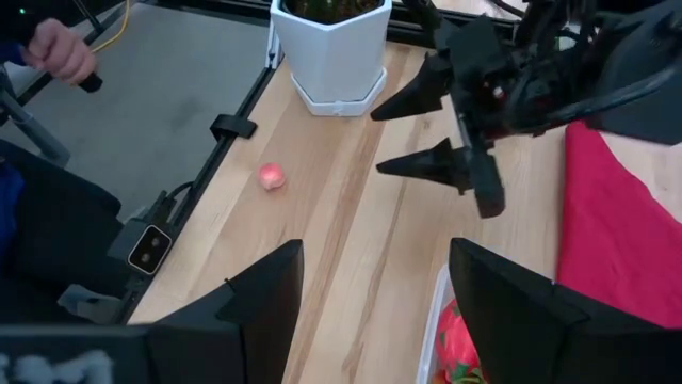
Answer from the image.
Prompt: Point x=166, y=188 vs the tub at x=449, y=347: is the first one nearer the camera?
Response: No.

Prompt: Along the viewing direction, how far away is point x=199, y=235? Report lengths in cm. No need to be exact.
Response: 39 cm.

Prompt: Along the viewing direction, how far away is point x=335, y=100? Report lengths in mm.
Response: 444 mm.

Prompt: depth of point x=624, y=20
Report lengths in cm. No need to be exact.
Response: 21 cm.

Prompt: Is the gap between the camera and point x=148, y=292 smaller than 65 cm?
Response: Yes.

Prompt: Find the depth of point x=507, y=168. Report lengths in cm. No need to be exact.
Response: 42 cm.

